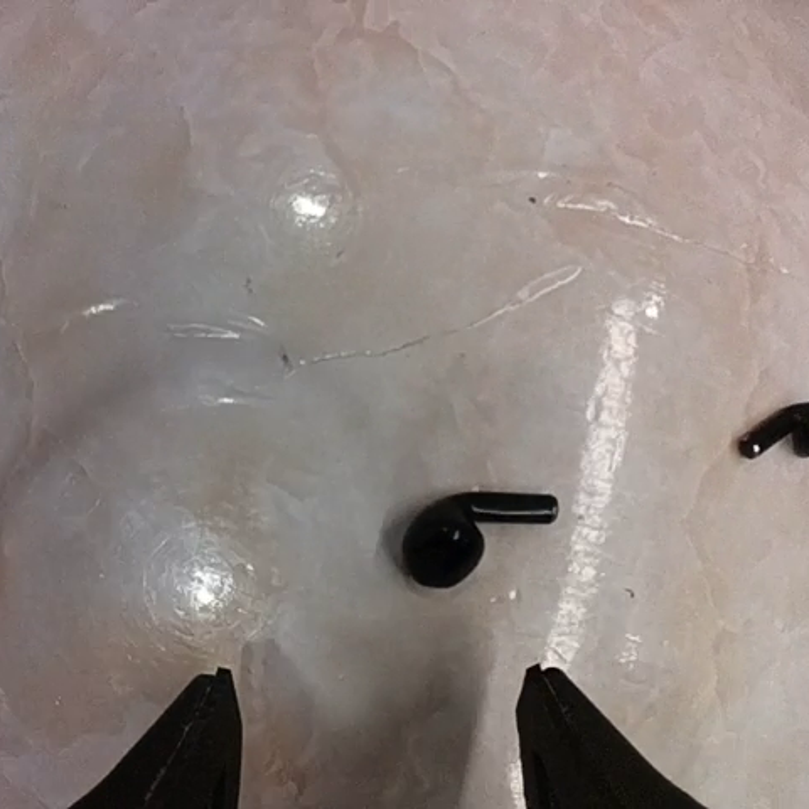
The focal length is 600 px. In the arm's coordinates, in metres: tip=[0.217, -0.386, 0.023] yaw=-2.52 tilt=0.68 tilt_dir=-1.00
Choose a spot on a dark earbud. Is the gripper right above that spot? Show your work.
Dark earbud: at (442, 540)
Spot straight below the gripper: (375, 677)
Gap right in the picture ~ 0.013 m
Gap up in the picture ~ 0.029 m
Picture right, in the arm's axes = (cos(yaw), sin(yaw)) = (cos(-2.52), sin(-2.52)) = (-0.813, -0.582)
Picture up, in the arm's axes = (-sin(yaw), cos(yaw)) = (0.582, -0.813)
Move = gap right * picture right + gap up * picture up = 0.013 * (-0.813, -0.582) + 0.029 * (0.582, -0.813) = (0.006, -0.031) m
Target = tip + move = (0.217, -0.386) + (0.006, -0.031) = (0.223, -0.417) m
Length of the move = sqrt(0.006**2 + (-0.031)**2) = 0.032 m
Lined up (within 0.02 m)? 0.032 >= 0.02, so no
